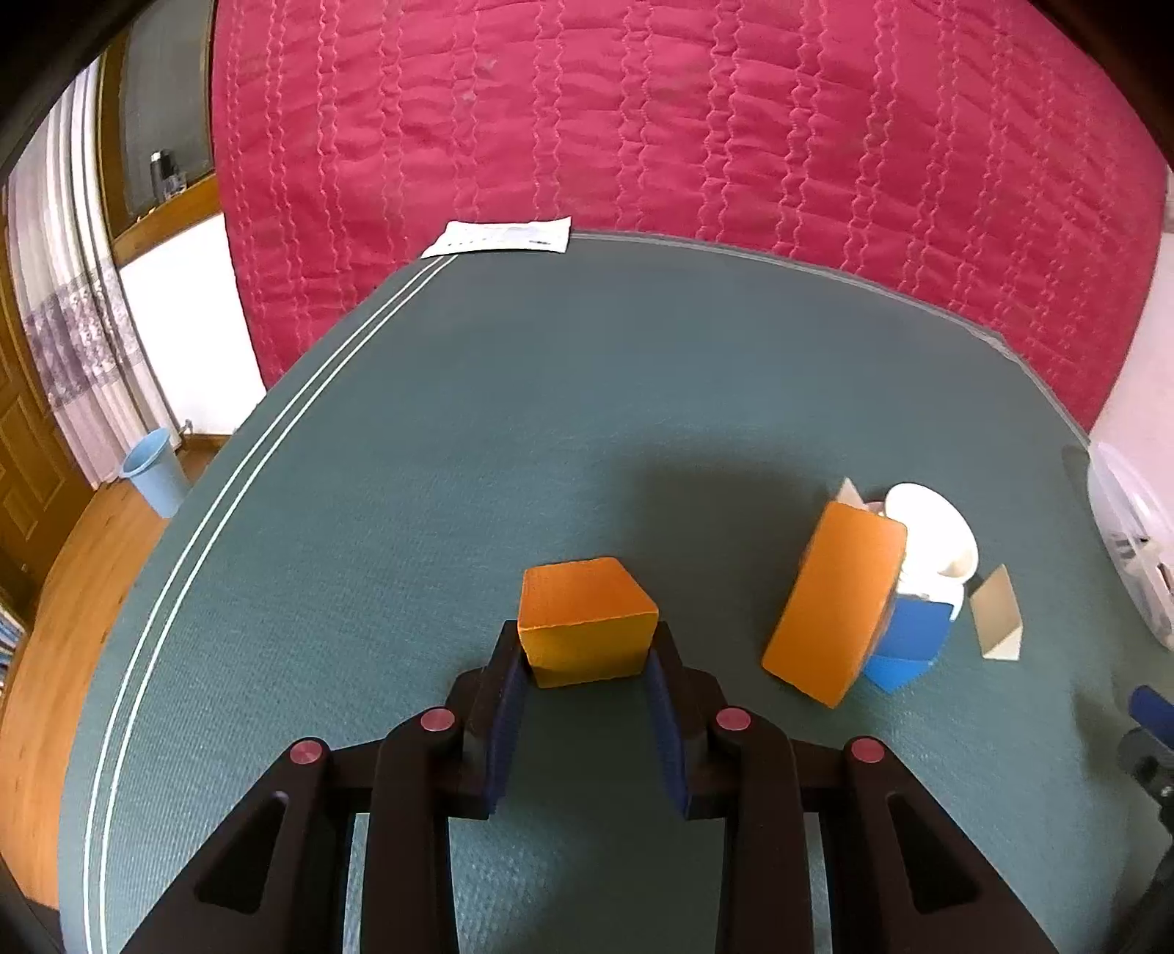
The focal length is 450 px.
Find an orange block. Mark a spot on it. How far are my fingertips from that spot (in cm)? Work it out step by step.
Where the fingertips would meet: at (589, 633), depth ≈ 13.1 cm
Orange block: at (585, 621), depth ≈ 9.6 cm
Forward = object depth - fingertip depth = 9.6 - 13.1 = -3.5 cm
Right of the fingertips ≈ -0.1 cm
Down from the fingertips ≈ -1.2 cm
Distance = √(forward² + right² + down²) = √((-3.5)² + (-0.1)² + (-1.2)²) = 3.7 cm
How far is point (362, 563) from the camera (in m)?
0.151
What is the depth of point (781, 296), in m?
0.341
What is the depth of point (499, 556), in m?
0.156
